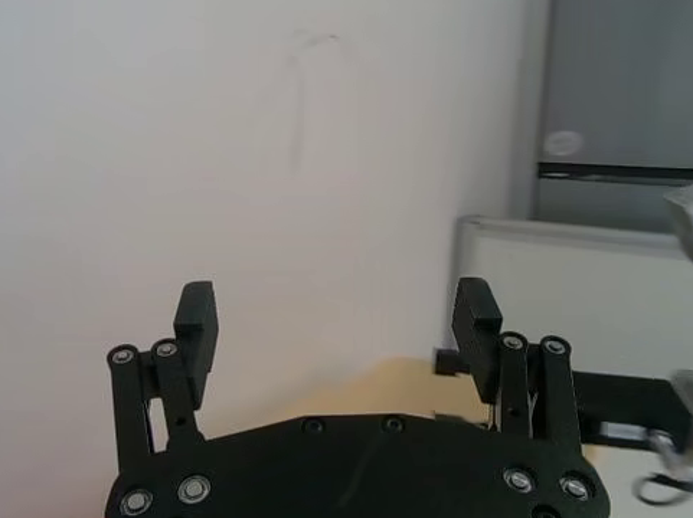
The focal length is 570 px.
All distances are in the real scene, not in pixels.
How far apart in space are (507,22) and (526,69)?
0.158 metres

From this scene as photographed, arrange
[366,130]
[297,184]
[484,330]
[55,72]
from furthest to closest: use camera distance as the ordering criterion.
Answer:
[366,130], [297,184], [55,72], [484,330]

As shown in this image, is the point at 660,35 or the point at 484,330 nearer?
the point at 484,330

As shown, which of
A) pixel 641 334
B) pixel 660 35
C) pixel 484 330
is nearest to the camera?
pixel 484 330

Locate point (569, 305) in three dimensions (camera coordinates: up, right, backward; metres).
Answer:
(-0.074, 0.354, -0.912)

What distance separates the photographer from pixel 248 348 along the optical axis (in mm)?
575

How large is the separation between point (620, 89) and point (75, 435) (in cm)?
114.5

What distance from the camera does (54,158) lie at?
38.3cm

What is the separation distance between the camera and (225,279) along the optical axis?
0.537m

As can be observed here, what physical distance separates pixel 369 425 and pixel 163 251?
1.285ft

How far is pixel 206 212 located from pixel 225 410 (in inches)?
7.76

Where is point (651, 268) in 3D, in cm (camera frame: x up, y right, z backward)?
(-1.4, 45.0, -84.4)

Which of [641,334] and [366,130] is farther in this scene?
[641,334]

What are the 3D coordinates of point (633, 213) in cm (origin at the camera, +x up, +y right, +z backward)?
(9.2, 58.2, -116.1)

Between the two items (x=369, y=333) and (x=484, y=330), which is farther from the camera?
(x=369, y=333)

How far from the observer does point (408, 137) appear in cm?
80.0

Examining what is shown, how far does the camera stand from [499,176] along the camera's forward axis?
3.744 ft

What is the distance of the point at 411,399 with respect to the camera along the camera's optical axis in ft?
2.258

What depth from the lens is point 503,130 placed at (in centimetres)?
111.3

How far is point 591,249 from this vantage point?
2.904 feet

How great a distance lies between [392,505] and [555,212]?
4.036 ft

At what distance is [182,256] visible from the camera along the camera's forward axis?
1.605 feet

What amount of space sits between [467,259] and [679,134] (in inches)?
20.24
